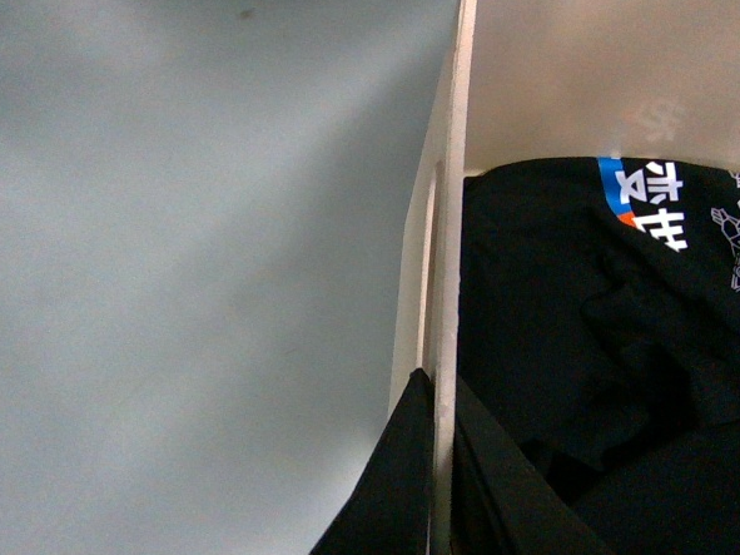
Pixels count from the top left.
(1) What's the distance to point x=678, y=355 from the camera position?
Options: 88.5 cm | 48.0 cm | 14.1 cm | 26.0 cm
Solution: 26.0 cm
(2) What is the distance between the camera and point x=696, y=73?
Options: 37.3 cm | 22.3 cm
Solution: 22.3 cm
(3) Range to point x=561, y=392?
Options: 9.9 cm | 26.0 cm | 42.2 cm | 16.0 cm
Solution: 26.0 cm
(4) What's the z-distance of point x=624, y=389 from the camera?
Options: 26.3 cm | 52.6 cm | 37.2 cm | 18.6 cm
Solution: 26.3 cm
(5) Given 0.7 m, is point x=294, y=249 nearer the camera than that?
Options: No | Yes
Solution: Yes
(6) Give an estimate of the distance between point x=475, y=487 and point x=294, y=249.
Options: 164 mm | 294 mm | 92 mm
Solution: 294 mm
